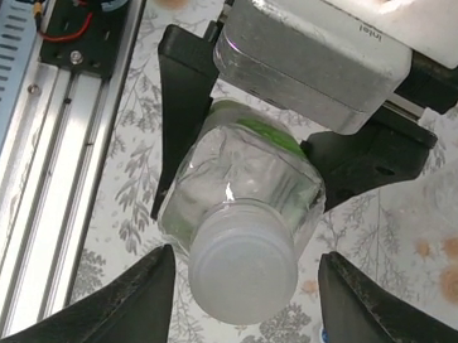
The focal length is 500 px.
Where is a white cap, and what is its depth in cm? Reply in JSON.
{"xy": [244, 271], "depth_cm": 14.5}
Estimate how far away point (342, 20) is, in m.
0.109
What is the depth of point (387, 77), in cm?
11.0
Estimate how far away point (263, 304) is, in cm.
15.0
